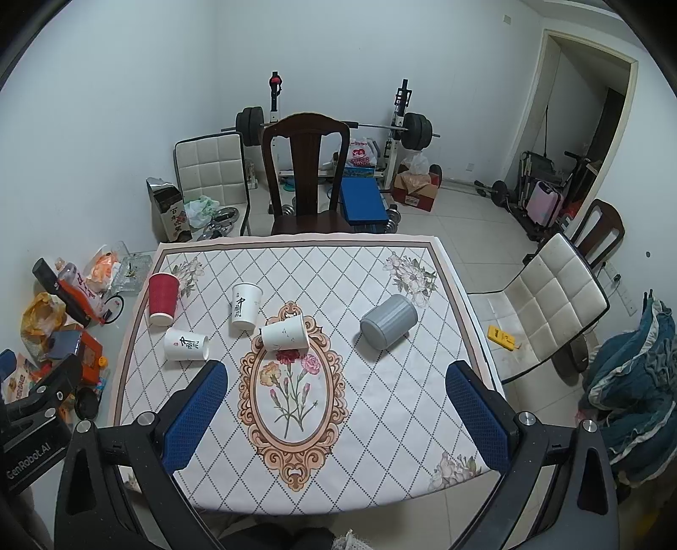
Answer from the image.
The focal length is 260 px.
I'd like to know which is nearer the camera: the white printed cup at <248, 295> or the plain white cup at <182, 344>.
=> The plain white cup
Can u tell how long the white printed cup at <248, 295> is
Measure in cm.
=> 10.2 cm
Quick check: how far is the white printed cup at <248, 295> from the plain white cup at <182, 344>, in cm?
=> 18.0 cm
